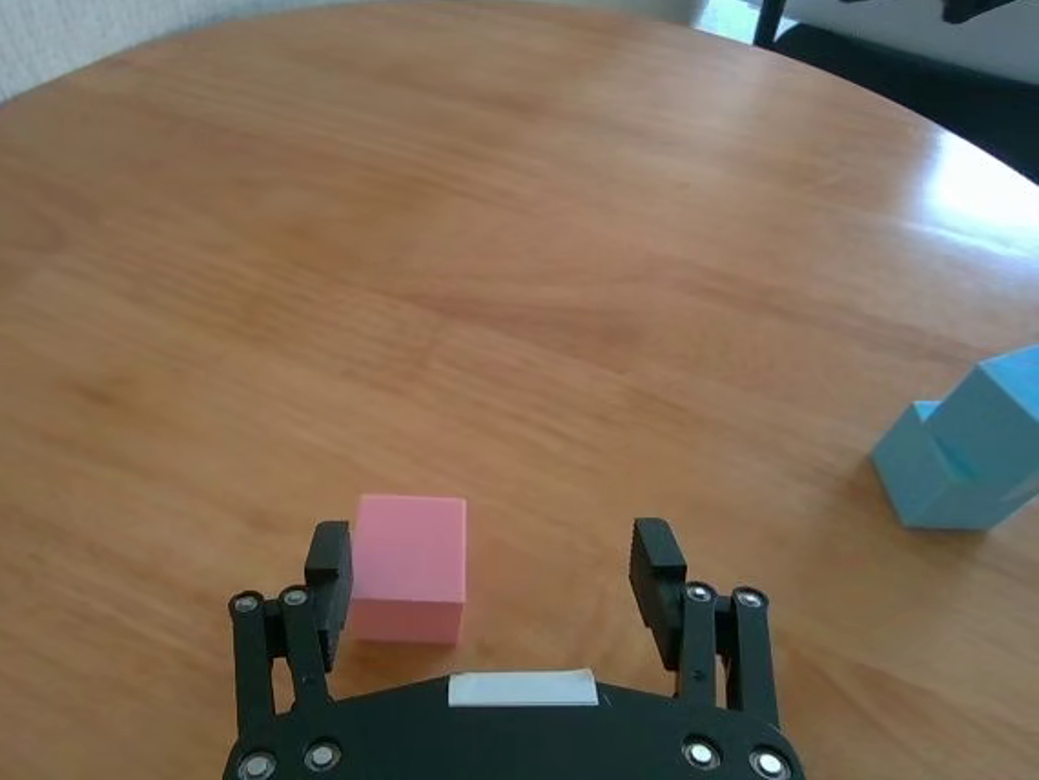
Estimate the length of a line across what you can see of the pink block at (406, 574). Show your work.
Actual span: about 3.9 cm
Opposite edges: (404, 641), (410, 499)
Apparent span = sqrt((410 - 404)^2 + (641 - 499)^2) = 142 px
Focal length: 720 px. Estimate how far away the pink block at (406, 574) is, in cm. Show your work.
Depth = focal length * actual span / apparent span = 720 * 3.9 / 142 = 19.8 cm
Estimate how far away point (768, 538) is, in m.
0.228
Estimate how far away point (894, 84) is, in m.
1.076
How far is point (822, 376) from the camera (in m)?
0.274
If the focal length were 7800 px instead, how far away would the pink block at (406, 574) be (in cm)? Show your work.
Depth = focal length * actual span / apparent span = 7800 * 3.9 / 142 = 214.2 cm
